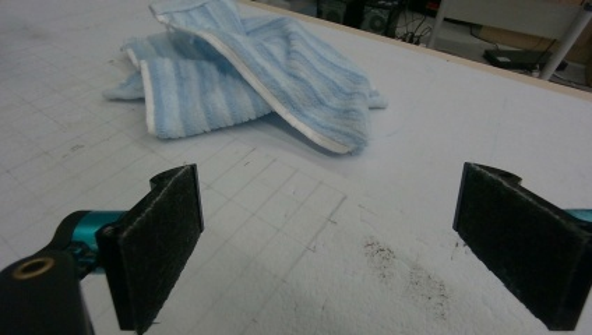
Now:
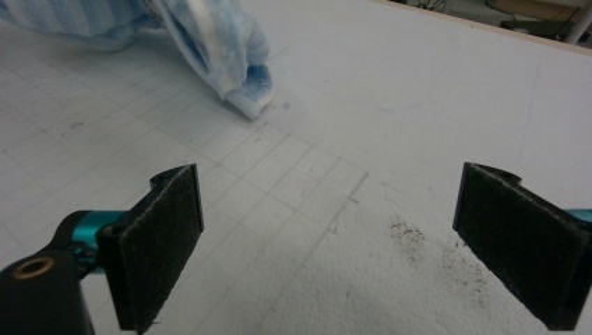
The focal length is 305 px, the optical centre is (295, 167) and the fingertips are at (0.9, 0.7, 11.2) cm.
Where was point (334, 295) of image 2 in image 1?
[311, 308]
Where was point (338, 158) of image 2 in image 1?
[320, 182]
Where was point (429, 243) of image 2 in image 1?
[398, 261]
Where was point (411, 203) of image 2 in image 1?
[384, 224]
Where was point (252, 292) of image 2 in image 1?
[236, 305]
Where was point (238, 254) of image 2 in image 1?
[224, 270]
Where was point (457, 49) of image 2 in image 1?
[433, 81]
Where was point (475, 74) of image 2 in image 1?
[448, 105]
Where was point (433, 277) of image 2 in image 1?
[401, 291]
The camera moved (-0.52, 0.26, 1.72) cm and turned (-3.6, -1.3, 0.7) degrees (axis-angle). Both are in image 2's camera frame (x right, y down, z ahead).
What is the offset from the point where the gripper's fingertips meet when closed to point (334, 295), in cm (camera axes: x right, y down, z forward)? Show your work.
In image 1: (311, 308)
Lens distortion: small
With the camera's turn undone = (311, 308) rotated by (3.6, 1.3, -0.7) degrees = (319, 285)
Shift in x = 319 - 334 = -15 px
Pixels from centre = 319 - 295 = 24 px
Depth = (focal length * move right - pixels from centre * move ahead) / shift = (305 * (-0.52) - 24 * 1.72) / (-15) = (-158.6 - 41.28) / (-15) = -199.88 / (-15) = 13.3 cm
Right of the camera = (x - centre x) * depth / focal length = (334 - 295) * 13.3 / 305 = 1.7 cm
Down from the camera = (y - centre y) * depth / focal length = (295 - 167) * 13.3 / 305 = 5.6 cm
Offset = (right, down, depth) - fingertips = (1.7, 5.6, 13.3) - (0.9, 0.7, 11.2) = (0.8, 4.9, 2.1) cm
Between the fingers? no
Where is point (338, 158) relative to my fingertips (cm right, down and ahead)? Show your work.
In image 1: (320, 182)
Lens distortion: small
With the camera's turn undone = (320, 182) rotated by (3.6, 1.3, -0.7) degrees = (327, 162)
Shift in x = 327 - 338 = -11 px
Pixels from centre = 327 - 295 = 32 px
Depth = (focal length * move right - pixels from centre * move ahead) / shift = (305 * (-0.52) - 32 * 1.72) / (-11) = (-158.6 - 55.04) / (-11) = -213.64 / (-11) = 19.4 cm
Right of the camera = (x - centre x) * depth / focal length = (338 - 295) * 19.4 / 305 = 2.7 cm
Down from the camera = (y - centre y) * depth / focal length = (158 - 167) * 19.4 / 305 = -0.6 cm
Offset = (right, down, depth) - fingertips = (2.7, -0.6, 19.4) - (0.9, 0.7, 11.2) = (1.8, -1.3, 8.2) cm
Between the fingers? no
